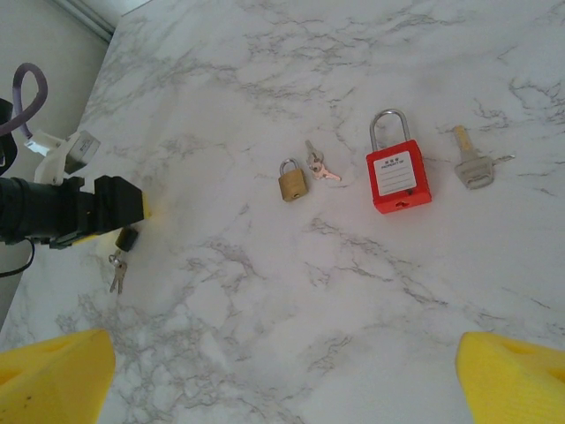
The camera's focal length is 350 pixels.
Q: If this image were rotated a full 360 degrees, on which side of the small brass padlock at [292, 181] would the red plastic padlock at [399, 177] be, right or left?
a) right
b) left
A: a
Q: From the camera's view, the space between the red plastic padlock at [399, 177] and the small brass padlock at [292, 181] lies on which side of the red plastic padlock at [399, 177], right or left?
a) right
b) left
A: b
